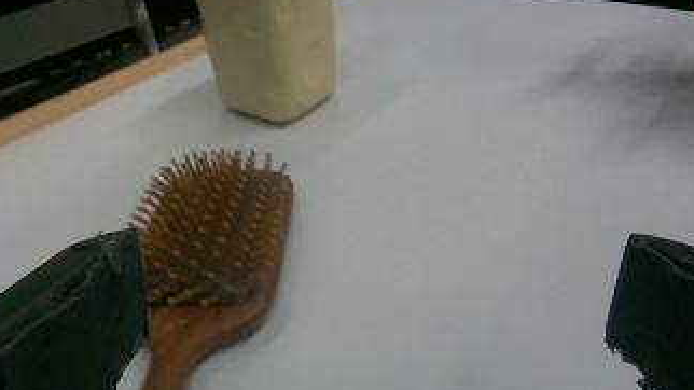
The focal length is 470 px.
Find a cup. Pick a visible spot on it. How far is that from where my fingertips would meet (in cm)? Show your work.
Where the fingertips would meet: at (374, 262), depth: about 11.4 cm
Cup: at (266, 9), depth: about 31.6 cm
Ahead = object depth - fingertip depth = 31.6 - 11.4 = 20.2 cm
Right of the fingertips: about -5.6 cm
Down from the fingertips: about -15.8 cm
Straight-line distance = sqrt(ahead^2 + right^2 + down^2) = sqrt(20.2^2 + (-5.6)^2 + (-15.8)^2) = 26.2 cm
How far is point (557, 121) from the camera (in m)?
0.359
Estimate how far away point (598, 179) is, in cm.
30.3
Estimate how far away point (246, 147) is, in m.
0.357
